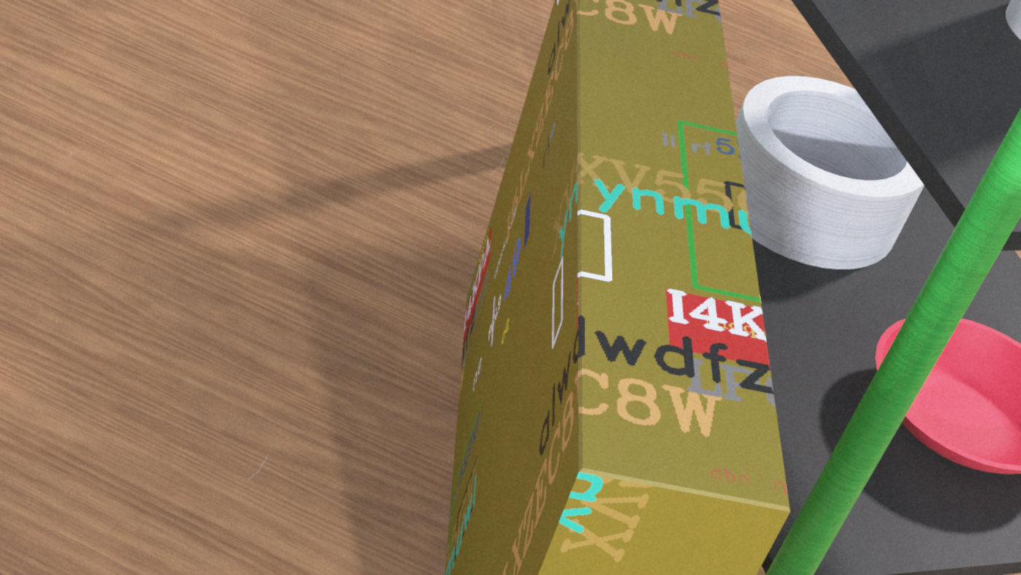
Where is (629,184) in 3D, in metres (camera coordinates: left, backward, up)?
(-0.036, -0.476, 0.031)

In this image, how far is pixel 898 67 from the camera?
0.57 metres

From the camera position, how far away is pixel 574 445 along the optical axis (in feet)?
1.29

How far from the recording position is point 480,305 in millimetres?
663

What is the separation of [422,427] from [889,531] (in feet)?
0.67

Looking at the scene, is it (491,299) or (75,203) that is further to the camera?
(75,203)

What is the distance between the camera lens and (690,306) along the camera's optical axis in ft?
1.44

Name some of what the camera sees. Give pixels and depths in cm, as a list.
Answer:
- bowl [969, 399]: 73.4 cm

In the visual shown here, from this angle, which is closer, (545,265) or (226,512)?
(545,265)

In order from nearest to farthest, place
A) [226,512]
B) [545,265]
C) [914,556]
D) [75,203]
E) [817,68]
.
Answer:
[545,265] → [226,512] → [914,556] → [75,203] → [817,68]

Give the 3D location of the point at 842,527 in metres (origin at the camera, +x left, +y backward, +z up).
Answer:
(-0.140, -0.657, -0.101)

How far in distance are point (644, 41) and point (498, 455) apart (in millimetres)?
152

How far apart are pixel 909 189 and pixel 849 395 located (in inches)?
4.72

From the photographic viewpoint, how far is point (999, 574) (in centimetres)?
66.9

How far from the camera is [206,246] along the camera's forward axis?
708 mm

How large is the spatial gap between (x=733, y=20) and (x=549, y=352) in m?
0.57

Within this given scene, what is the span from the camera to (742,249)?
1.526ft

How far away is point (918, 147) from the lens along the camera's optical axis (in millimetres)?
537
